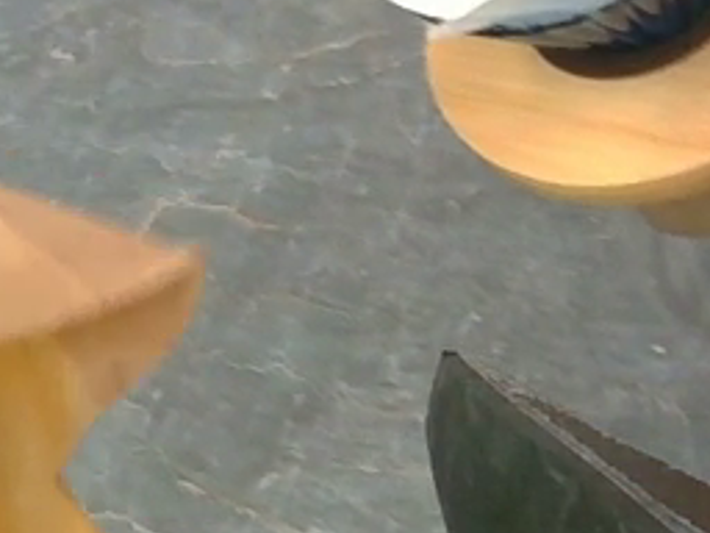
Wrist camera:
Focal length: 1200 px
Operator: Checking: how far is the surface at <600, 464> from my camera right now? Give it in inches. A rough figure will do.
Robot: 4 inches
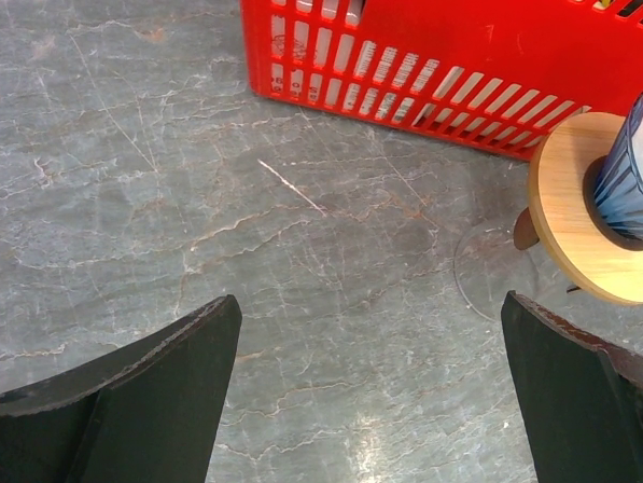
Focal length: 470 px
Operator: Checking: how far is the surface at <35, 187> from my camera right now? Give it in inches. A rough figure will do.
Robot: 13 inches
